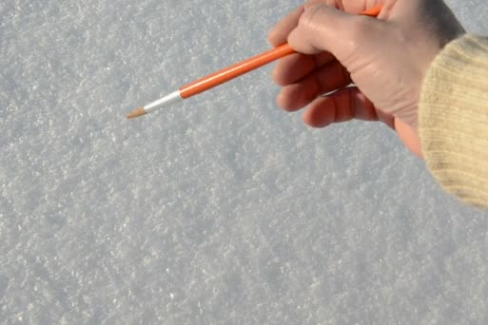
Check: the paintbrush nearer than 30 cm to camera? Return a boolean. -> false
What's the depth to the point at 413,49 in cm? A rough figure will do. Use a full sentence. -> In camera coordinates, the point at 413,49 has a depth of 60 cm.
Camera-to-point at 289,129 range in cm? A rough figure will do. Use a full sentence. -> The estimated depth of the point at 289,129 from the camera is 78 cm.
For this image, determine the depth of the point at 401,162. Give it in cm. A rough figure will do. Use a full sentence. -> The camera sees the point at 401,162 at a depth of 77 cm.
Tell me how far into the scene the point at 395,226 sits, measured from the camera. Give it in cm. A rough figure will do. Tell me briefly. -> The point at 395,226 sits 75 cm from the camera.
how far is it the paintbrush at 225,74 to the point at 395,226
Give it in cm. A rough figure will do. Use a full sentence. -> The vector from the paintbrush at 225,74 to the point at 395,226 has a length of 17 cm.
